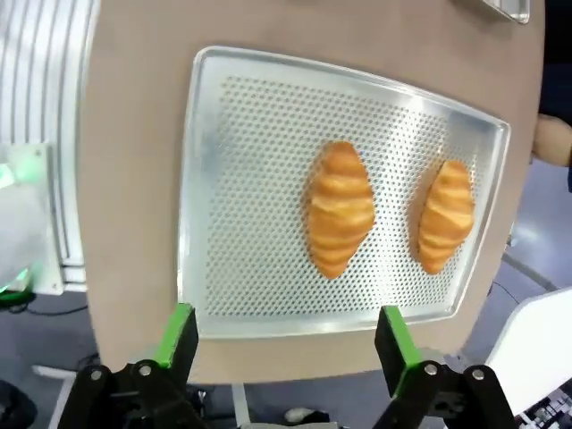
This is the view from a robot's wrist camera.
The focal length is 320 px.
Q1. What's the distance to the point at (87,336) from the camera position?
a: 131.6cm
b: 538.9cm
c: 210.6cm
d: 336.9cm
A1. a

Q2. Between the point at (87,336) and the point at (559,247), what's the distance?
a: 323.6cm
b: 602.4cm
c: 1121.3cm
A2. a

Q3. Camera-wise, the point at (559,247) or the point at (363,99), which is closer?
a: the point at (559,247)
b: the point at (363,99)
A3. b

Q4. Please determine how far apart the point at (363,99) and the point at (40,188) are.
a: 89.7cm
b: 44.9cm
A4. b

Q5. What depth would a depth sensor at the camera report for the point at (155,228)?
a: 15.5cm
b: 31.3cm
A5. b

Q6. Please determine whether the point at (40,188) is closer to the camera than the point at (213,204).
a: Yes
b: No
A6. b

